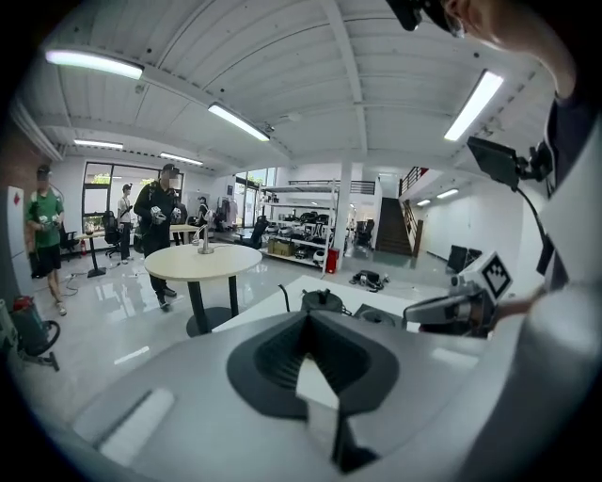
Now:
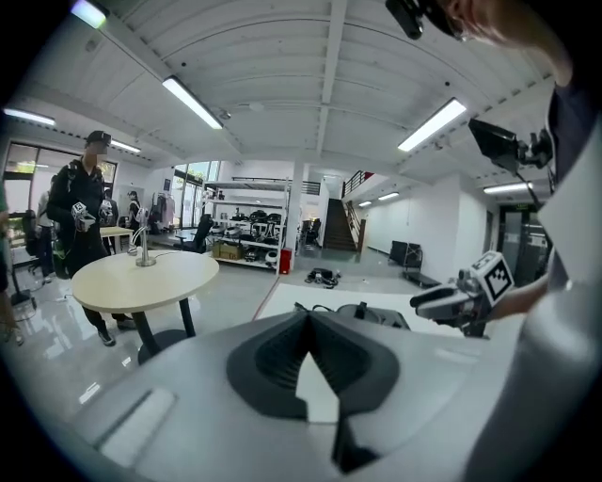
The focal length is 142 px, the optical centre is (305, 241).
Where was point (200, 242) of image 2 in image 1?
[257, 239]
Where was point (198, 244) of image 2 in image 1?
[254, 241]
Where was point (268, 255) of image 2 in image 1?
[316, 254]
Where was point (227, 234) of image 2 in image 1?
[280, 233]
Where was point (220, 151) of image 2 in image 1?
[273, 158]
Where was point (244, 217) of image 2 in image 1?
[295, 218]
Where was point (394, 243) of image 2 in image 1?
[453, 248]
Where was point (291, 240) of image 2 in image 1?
[339, 240]
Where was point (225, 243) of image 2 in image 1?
[278, 241]
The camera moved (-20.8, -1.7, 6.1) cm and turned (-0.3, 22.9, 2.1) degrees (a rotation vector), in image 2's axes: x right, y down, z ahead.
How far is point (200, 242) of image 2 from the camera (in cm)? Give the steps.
Match in image 1: (257, 239)
Lens distortion: too large to triangulate
Depth: about 237.5 cm
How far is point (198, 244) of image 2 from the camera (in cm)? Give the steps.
Match in image 1: (254, 241)
Lens distortion: too large to triangulate
Depth: about 234.0 cm
